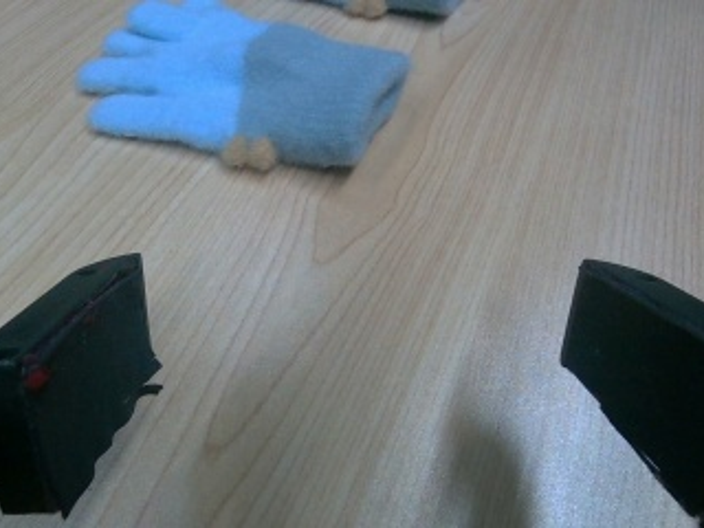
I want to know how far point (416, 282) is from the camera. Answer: 13.8 cm.
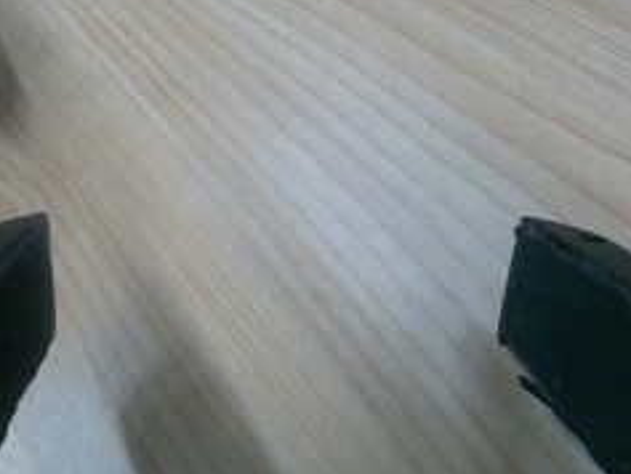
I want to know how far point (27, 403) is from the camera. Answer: 11.0 cm.
